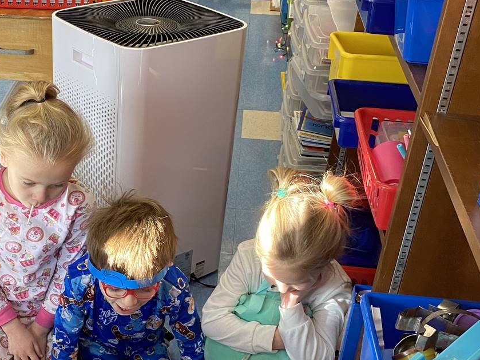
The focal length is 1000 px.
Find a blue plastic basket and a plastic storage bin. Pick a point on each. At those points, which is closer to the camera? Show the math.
Blue plastic basket: pixel (419, 11), depth: about 175.3 cm
Plastic storage bin: pixel (368, 162), depth: about 195.5 cm
Depths: 175.3 < 195.5
Closer: blue plastic basket
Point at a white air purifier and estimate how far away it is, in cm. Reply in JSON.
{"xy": [157, 107], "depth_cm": 220.7}
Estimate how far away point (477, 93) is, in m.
1.607
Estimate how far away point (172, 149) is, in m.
2.292
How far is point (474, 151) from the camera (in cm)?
152.8
